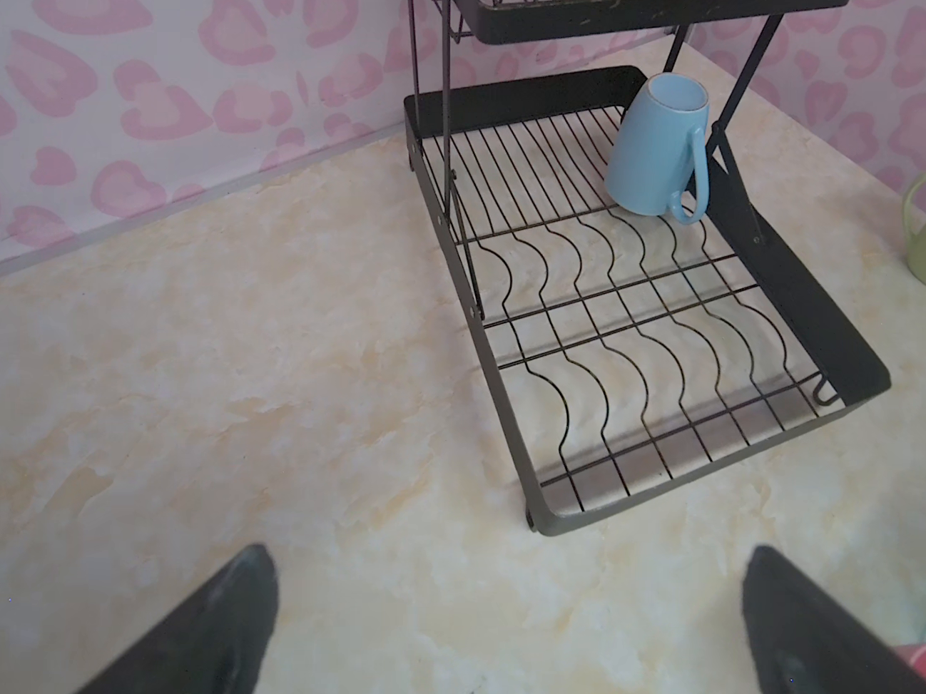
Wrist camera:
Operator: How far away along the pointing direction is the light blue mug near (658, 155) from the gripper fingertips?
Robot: 0.387 meters.
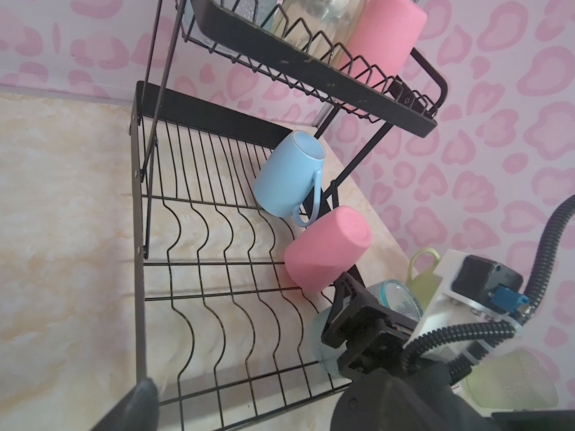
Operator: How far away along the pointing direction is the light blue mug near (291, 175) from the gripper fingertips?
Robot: 0.322 meters.
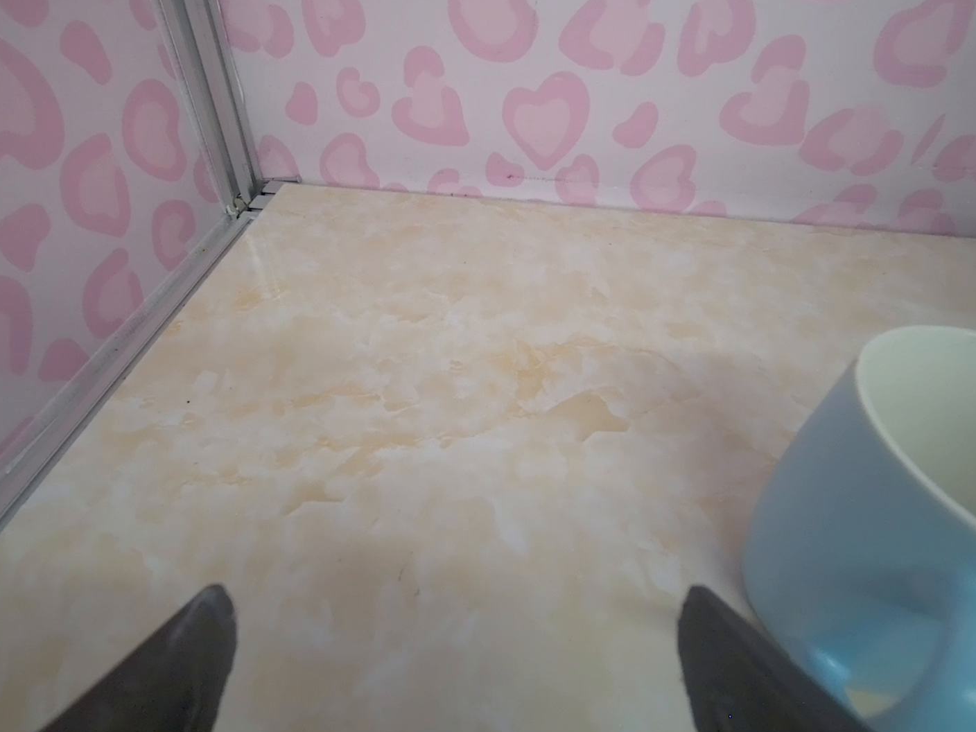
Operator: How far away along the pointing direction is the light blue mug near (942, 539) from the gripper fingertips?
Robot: 0.016 meters.
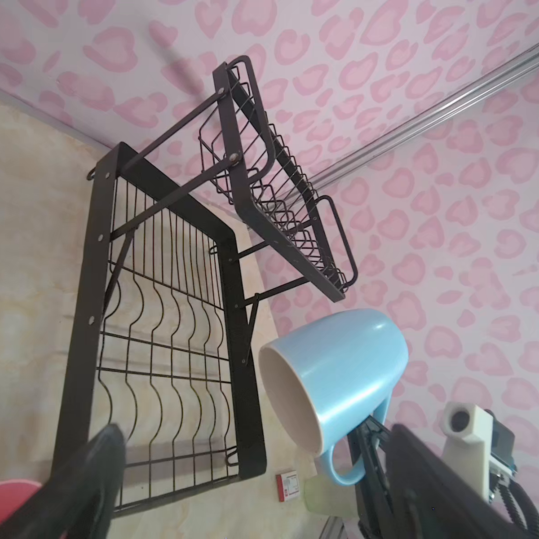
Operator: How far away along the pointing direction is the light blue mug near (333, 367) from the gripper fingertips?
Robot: 0.101 meters.
